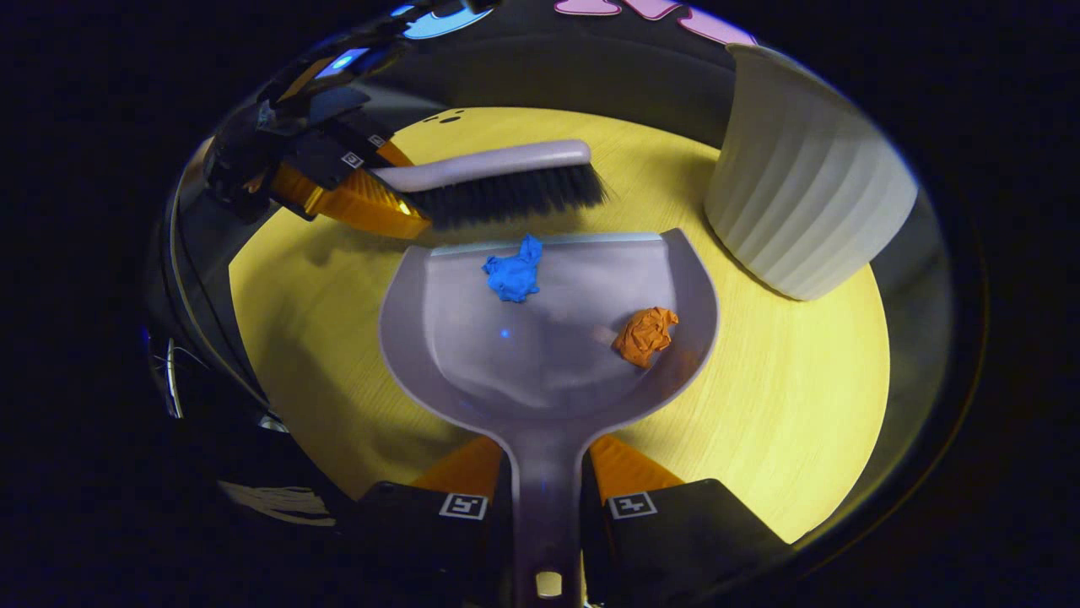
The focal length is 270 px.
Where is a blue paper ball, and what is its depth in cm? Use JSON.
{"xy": [513, 272], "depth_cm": 18.0}
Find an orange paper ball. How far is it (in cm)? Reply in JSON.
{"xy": [645, 335], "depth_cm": 15.0}
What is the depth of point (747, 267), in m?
0.172
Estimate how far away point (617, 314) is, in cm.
16.6
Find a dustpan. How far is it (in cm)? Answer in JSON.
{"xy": [473, 337], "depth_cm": 17.3}
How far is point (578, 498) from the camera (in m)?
0.074
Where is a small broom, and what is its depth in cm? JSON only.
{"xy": [497, 179], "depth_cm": 13.7}
